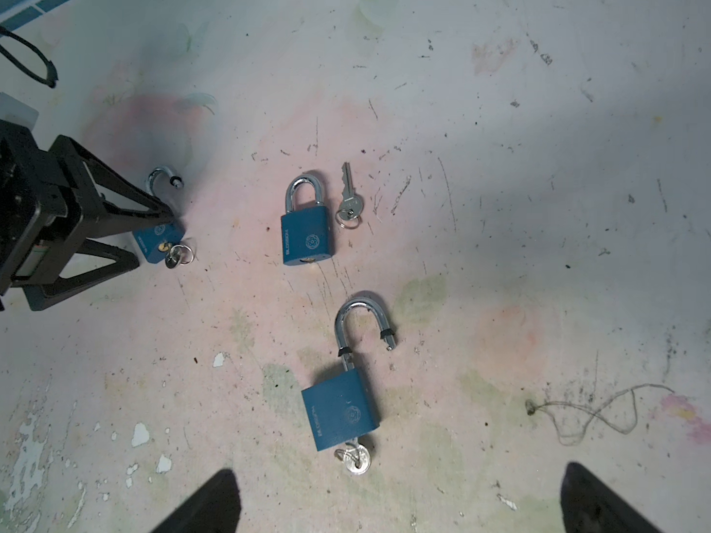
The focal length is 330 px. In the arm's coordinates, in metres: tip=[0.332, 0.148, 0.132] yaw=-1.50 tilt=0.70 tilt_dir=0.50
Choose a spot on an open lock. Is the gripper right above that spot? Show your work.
Open lock: pixel (342, 409)
Where the gripper would land: (454, 411)
Offset right in the picture ~ -0.069 m
Offset up in the picture ~ 0.000 m
Picture right, in the arm's axes = (cos(yaw), sin(yaw)) = (cos(-1.50), sin(-1.50)) = (0.071, -0.997)
Picture up, in the arm's axes = (-sin(yaw), cos(yaw)) = (0.997, 0.071)
Move = offset right * picture right + offset up * picture up = -0.069 * (0.071, -0.997) + 0.000 * (0.997, 0.071) = (-0.005, 0.069) m
Goal = tip + move = (0.332, 0.148) + (-0.005, 0.069) = (0.327, 0.217) m
Distance to move = sqrt((-0.005)**2 + 0.069**2) = 0.069 m
Lined up (within 0.02 m)? 0.069 >= 0.02, so no
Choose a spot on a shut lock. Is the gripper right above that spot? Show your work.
Shut lock: pixel (307, 238)
Where the gripper would land: (454, 411)
Offset right in the picture ~ -0.098 m
Offset up in the picture ~ 0.110 m
Picture right, in the arm's axes = (cos(yaw), sin(yaw)) = (cos(-1.50), sin(-1.50)) = (0.071, -0.997)
Picture up, in the arm's axes = (-sin(yaw), cos(yaw)) = (0.997, 0.071)
Move = offset right * picture right + offset up * picture up = -0.098 * (0.071, -0.997) + 0.110 * (0.997, 0.071) = (0.103, 0.106) m
Goal = tip + move = (0.332, 0.148) + (0.103, 0.106) = (0.435, 0.254) m
Distance to move = sqrt(0.103**2 + 0.106**2) = 0.148 m
Lined up (within 0.02 m)? 0.148 >= 0.02, so no
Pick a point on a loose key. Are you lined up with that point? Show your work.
Loose key: pixel (348, 198)
Where the gripper would land: (454, 411)
Offset right in the picture ~ -0.072 m
Offset up in the picture ~ 0.140 m
Picture right, in the arm's axes = (cos(yaw), sin(yaw)) = (cos(-1.50), sin(-1.50)) = (0.071, -0.997)
Picture up, in the arm's axes = (-sin(yaw), cos(yaw)) = (0.997, 0.071)
Move = offset right * picture right + offset up * picture up = -0.072 * (0.071, -0.997) + 0.140 * (0.997, 0.071) = (0.134, 0.082) m
Goal = tip + move = (0.332, 0.148) + (0.134, 0.082) = (0.466, 0.230) m
Distance to move = sqrt(0.134**2 + 0.082**2) = 0.157 m
Lined up (within 0.02 m)? 0.157 >= 0.02, so no
